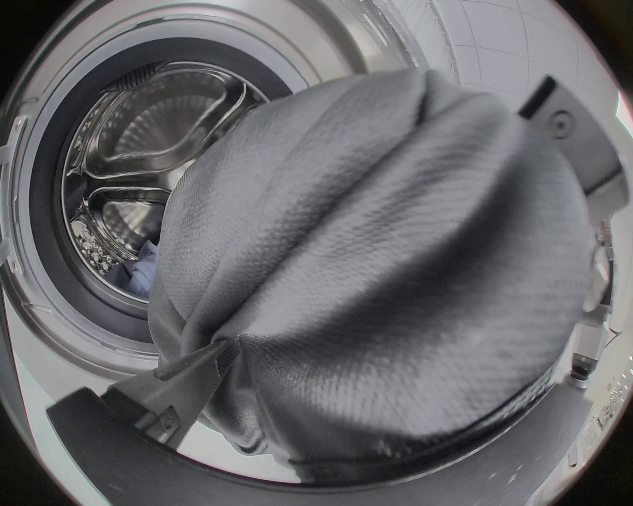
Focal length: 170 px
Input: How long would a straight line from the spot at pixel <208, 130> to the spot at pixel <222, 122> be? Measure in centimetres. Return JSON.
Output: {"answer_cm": 3.8}
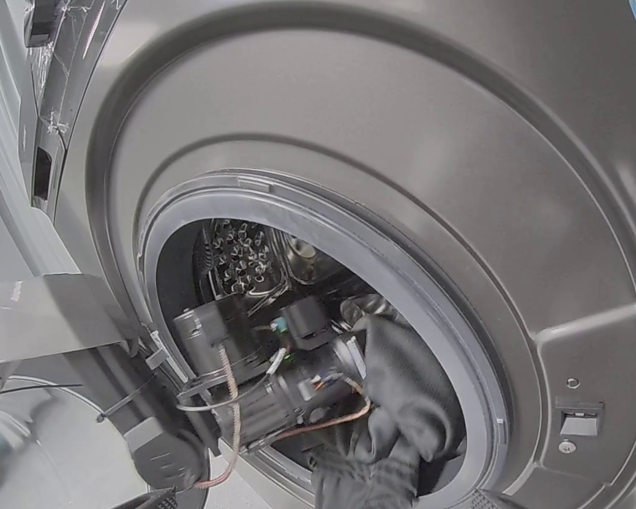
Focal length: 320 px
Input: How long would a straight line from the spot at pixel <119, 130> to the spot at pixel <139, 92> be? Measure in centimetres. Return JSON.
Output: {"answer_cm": 4.4}
